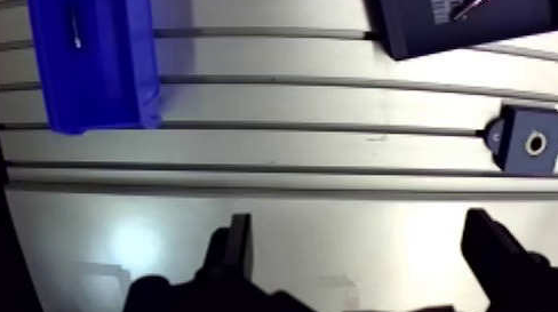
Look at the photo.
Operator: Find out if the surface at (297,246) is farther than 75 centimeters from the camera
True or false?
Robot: False.
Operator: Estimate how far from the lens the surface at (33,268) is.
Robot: 52.9 centimeters.
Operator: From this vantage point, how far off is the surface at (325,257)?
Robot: 51.5 centimeters.
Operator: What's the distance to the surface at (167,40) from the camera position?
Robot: 43.1 centimeters.
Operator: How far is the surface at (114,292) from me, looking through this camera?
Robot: 54.1 centimeters.
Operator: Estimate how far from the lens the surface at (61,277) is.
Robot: 53.3 centimeters.
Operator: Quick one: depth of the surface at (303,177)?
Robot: 48.9 centimeters.
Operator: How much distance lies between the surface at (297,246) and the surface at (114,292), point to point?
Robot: 25.6 centimeters.
